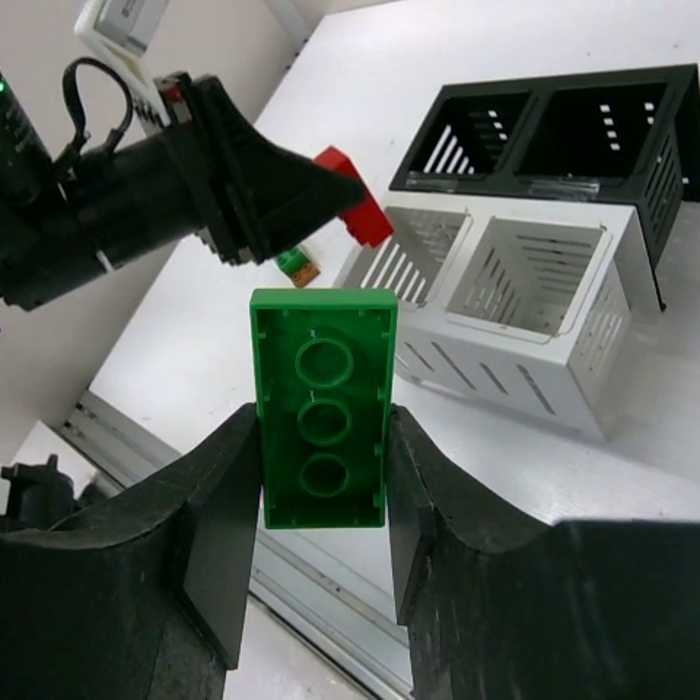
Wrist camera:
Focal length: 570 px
I need the width of the green lego at (323, 341). Give it in centimeters. A rough figure will do.
=> 3 cm.
How far does the camera sit from the green lego at (323, 341)? Give it in centimeters. A rough figure will do.
=> 12 cm.
